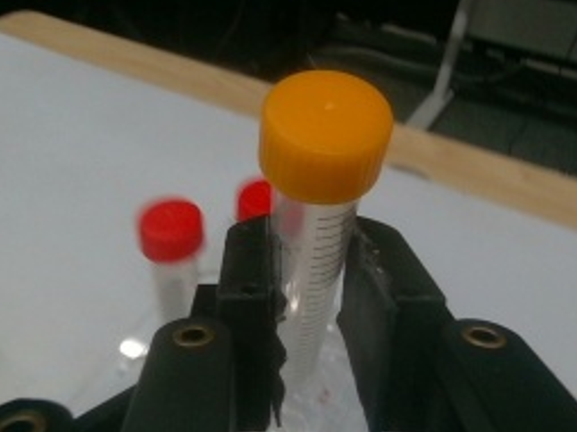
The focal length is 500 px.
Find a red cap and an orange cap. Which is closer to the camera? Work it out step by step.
Red cap: pixel (169, 223), depth: about 15.0 cm
Orange cap: pixel (310, 133), depth: about 7.2 cm
Comparison: 7.2 < 15.0
Answer: orange cap
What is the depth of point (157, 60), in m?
0.553
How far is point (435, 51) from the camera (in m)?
1.972
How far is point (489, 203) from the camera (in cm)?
36.0
